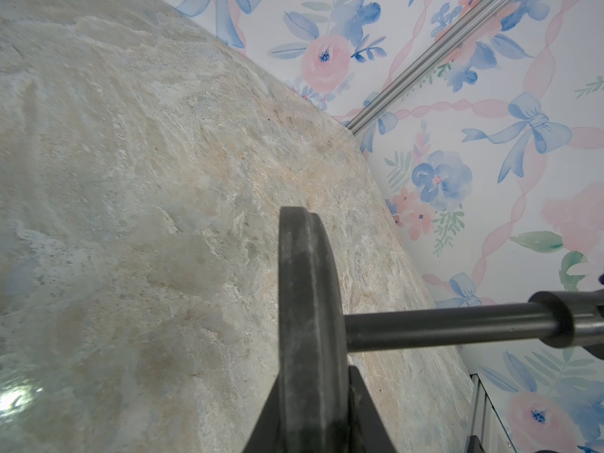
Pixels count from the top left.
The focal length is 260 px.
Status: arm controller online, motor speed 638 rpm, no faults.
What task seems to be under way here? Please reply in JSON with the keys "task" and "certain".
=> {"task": "unclear; no object is plainly being worked on", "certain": false}
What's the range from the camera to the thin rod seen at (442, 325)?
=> 113 mm
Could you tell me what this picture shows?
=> A dark, curved piece with a rod joined to its side is seen up close over a mottled stone-look surface, with pastel patterned wall covering behind it.
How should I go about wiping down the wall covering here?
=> Gently, with a soft cloth.
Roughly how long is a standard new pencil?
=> About 19 cm (7.5 inches).
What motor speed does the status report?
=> The reported motor speed is 638 rpm.
